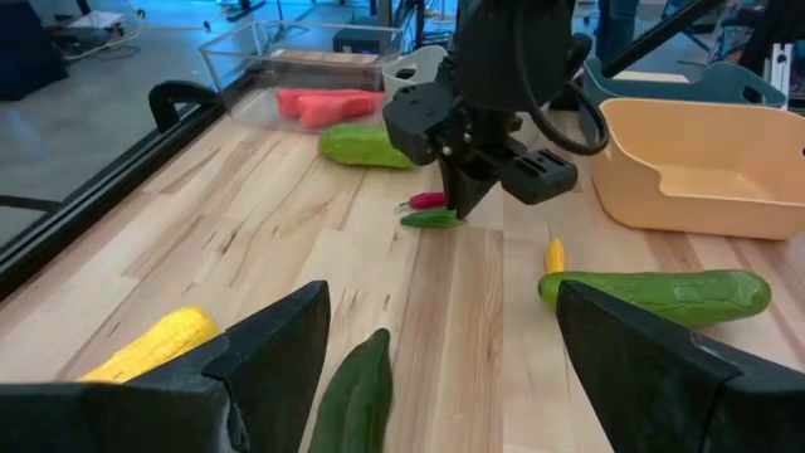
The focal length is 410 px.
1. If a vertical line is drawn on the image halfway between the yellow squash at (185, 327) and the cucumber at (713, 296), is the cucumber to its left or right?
right
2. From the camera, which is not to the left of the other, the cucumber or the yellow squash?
the cucumber
